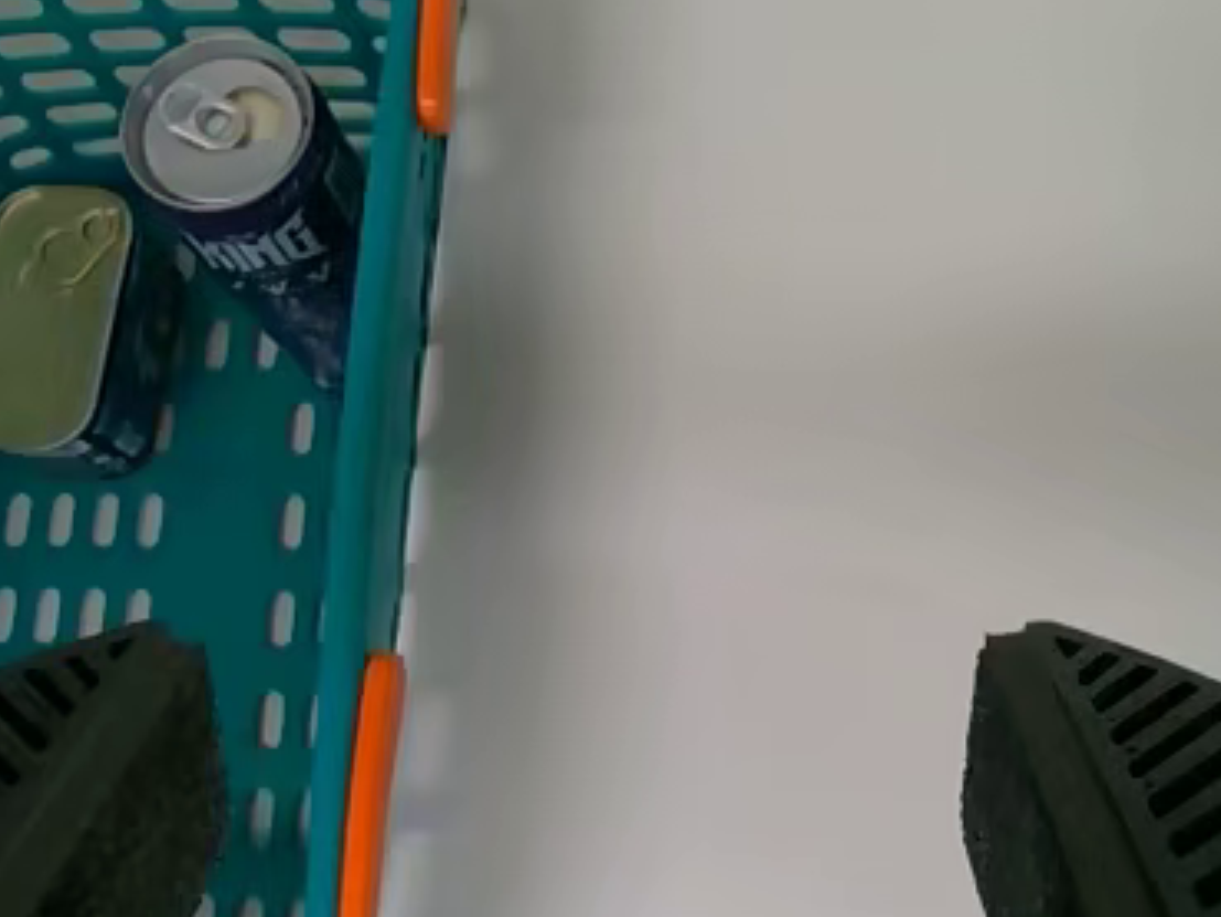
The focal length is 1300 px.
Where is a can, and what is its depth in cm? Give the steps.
Location: (226, 127)
Edges: (203, 261), (348, 146)
Size in pixels = sqrt((348 - 203)**2 + (261 - 146)**2) = 185 px
Actual size ~ 5.3 cm
Depth = focal length * actual size / size in pixels = 1300 * 5.3 / 185 = 37.2 cm
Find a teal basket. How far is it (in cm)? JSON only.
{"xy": [378, 432], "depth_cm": 27.9}
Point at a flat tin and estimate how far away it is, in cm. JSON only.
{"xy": [41, 326], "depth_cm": 45.7}
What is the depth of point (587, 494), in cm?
33.9
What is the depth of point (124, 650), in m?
0.111
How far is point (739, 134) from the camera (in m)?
0.360
